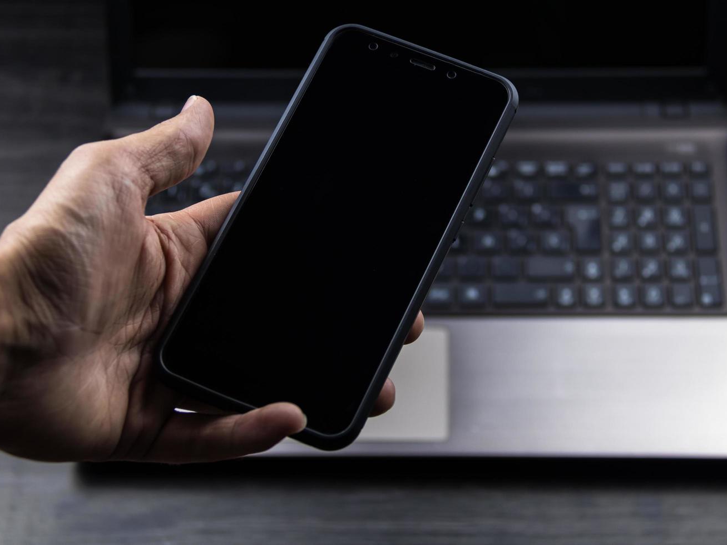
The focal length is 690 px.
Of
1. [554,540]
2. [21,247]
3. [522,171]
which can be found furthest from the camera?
[522,171]

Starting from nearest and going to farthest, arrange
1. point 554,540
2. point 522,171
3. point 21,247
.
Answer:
point 21,247, point 554,540, point 522,171

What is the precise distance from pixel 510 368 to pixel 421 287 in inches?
4.5

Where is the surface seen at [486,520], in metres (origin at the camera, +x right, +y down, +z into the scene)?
(0.07, 0.15, 0.41)

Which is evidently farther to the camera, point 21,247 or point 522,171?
point 522,171

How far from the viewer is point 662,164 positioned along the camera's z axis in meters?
0.47

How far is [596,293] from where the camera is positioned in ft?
1.45

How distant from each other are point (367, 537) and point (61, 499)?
0.19m

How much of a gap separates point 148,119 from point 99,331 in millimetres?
217

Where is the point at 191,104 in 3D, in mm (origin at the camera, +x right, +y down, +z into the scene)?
(-90, -88, 366)

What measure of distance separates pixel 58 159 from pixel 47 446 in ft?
0.90

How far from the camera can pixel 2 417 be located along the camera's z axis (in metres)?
0.32

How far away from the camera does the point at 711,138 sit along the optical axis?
48cm

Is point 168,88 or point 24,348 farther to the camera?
point 168,88

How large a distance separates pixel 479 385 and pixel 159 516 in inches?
8.3

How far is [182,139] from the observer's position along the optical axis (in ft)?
1.15

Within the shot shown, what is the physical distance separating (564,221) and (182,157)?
0.26 metres

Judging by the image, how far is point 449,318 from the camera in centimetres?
45

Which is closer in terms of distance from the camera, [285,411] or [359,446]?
[285,411]

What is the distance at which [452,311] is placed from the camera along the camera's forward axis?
45cm

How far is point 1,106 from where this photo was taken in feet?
1.82

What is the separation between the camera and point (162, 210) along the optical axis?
1.55 feet

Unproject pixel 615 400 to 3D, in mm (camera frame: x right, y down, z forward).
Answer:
(155, 79, 414)
